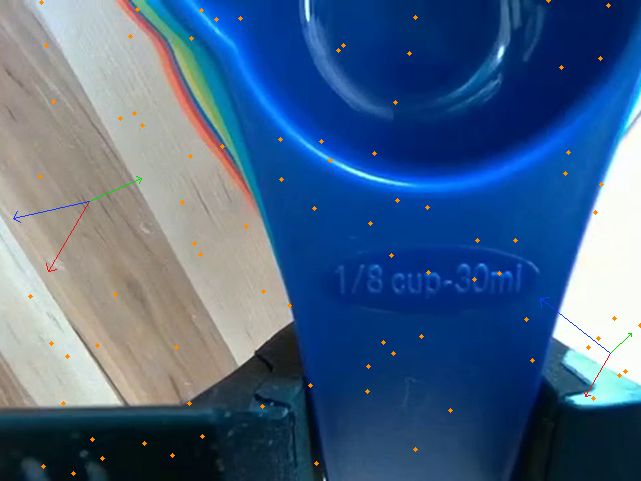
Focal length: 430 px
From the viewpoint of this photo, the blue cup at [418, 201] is 2.2 inches away.
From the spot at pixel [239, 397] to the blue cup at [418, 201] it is 1.4 inches.
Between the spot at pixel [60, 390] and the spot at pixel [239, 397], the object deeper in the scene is the spot at pixel [60, 390].
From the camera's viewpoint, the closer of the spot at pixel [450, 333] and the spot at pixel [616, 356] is the spot at pixel [450, 333].
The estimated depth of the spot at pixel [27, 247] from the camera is 5.7 inches.
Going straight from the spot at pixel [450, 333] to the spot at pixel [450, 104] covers 1.3 inches.
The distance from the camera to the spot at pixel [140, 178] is 5.3 inches.
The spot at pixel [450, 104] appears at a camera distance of 2.4 inches.
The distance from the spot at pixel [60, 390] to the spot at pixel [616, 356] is 7.2 inches.
